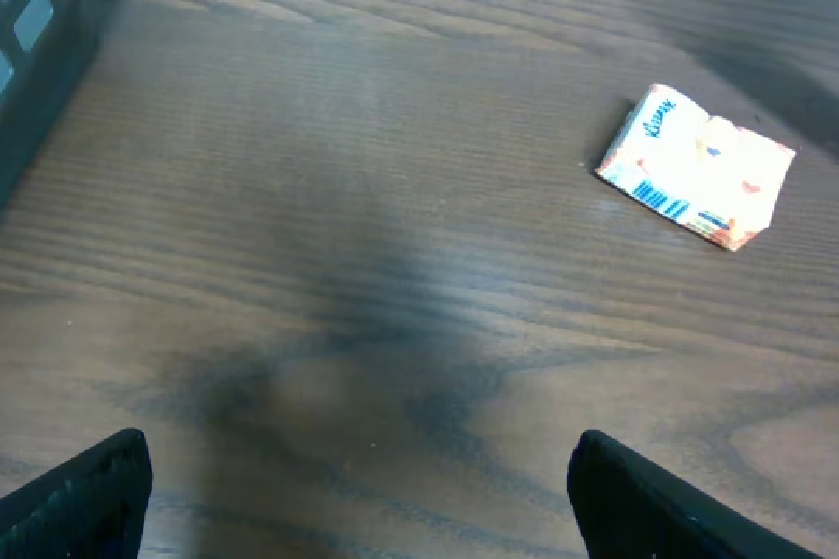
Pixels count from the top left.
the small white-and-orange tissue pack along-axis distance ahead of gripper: 149 mm.
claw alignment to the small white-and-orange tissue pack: Right: 152 mm / up: 20 mm.
